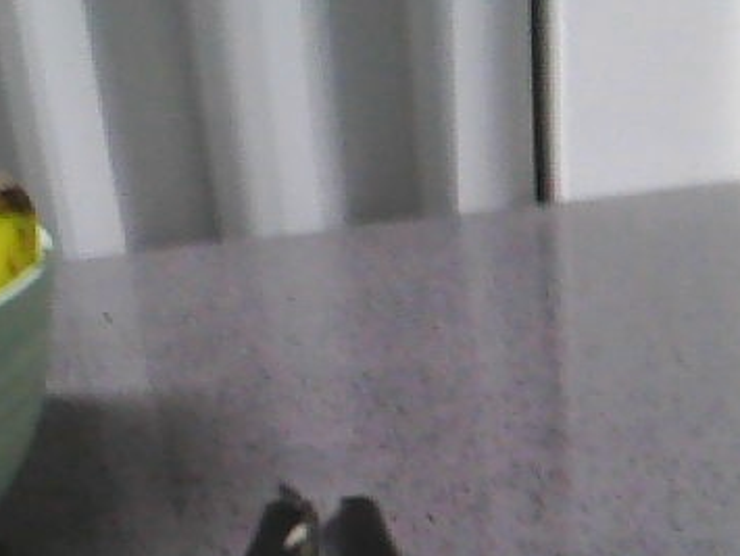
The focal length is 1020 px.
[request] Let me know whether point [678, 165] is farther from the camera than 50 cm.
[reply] Yes
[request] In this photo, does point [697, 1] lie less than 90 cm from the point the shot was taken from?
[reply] Yes
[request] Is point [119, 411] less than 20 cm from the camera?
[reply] No
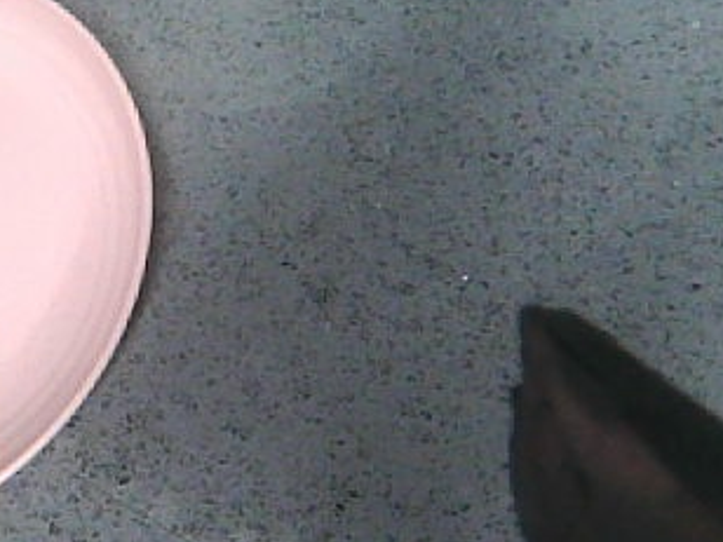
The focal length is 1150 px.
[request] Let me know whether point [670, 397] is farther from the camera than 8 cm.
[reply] Yes
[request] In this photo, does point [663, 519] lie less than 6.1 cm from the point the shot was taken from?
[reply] No
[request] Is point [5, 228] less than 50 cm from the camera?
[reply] Yes
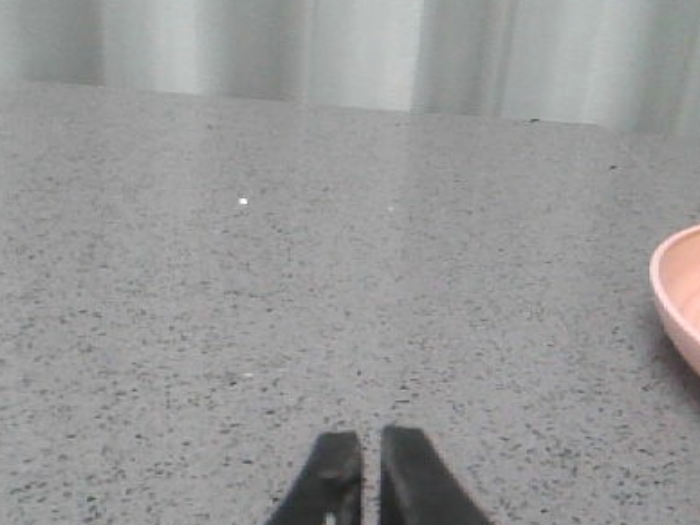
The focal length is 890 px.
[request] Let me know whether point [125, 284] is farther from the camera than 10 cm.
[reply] Yes
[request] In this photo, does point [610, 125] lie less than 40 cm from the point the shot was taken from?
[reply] No
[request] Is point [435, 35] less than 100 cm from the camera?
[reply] Yes
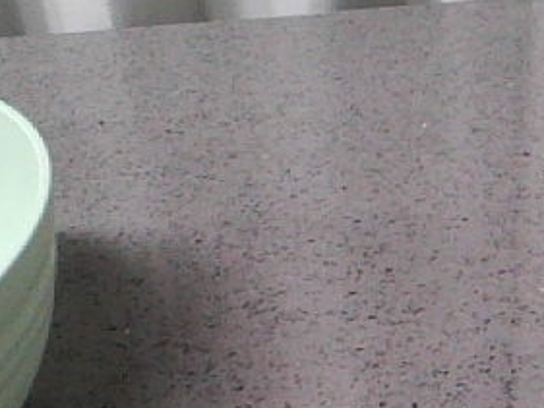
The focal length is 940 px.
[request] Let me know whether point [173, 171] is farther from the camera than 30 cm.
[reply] Yes
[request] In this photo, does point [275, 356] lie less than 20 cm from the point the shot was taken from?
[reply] No
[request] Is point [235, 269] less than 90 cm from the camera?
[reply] Yes
